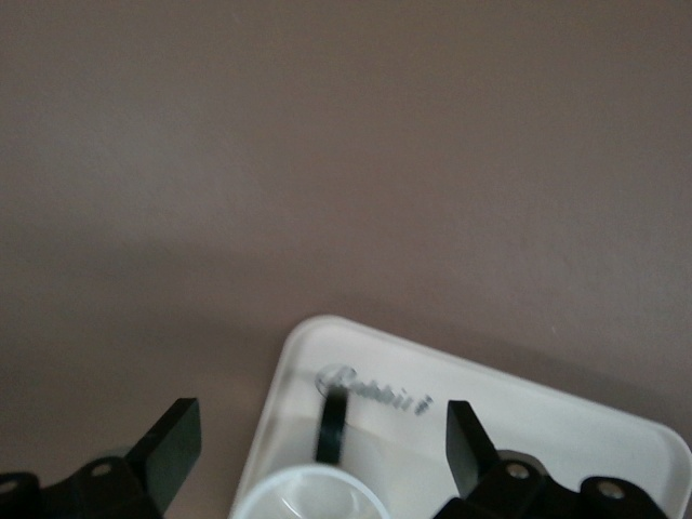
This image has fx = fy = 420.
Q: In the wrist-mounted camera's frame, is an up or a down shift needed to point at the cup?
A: Go down to aim at the cup.
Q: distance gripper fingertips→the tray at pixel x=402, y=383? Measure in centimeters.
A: Close to 15.6 cm.
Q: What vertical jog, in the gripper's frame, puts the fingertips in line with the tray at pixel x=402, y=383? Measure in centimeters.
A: The gripper should go 3.9 cm down.
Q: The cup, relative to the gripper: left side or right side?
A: Left!
